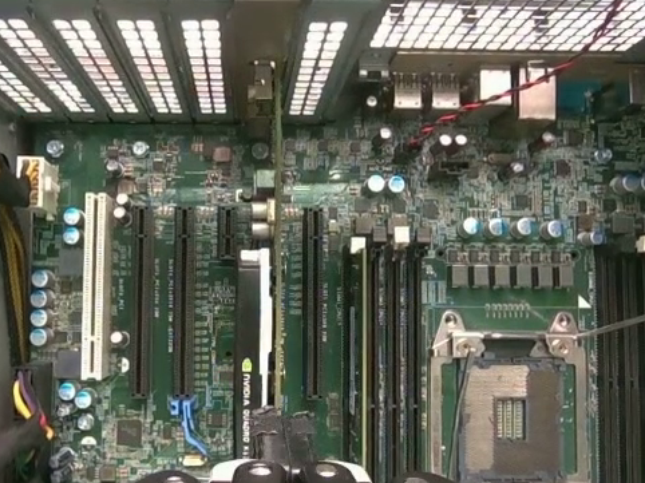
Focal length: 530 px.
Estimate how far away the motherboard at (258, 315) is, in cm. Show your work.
Physical size ≈ 28.8 cm
Edges: (31, 315), (633, 315)
Size in the image = 633 − 31 = 602 px
Depth = focal length × physical size / size in the image = 530 × 28.8 / 602 = 25.4 cm
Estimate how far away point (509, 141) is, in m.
0.258
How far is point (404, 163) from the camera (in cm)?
25.7
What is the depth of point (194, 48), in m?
0.182
